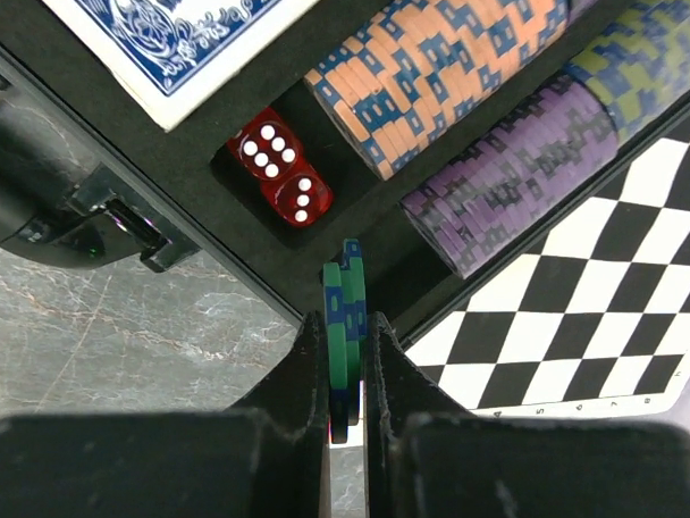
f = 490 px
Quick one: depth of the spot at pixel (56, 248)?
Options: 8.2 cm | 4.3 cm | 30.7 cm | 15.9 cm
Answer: 15.9 cm
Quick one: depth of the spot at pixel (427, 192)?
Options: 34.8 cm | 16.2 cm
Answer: 16.2 cm
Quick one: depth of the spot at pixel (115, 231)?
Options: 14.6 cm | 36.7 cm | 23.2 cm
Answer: 14.6 cm
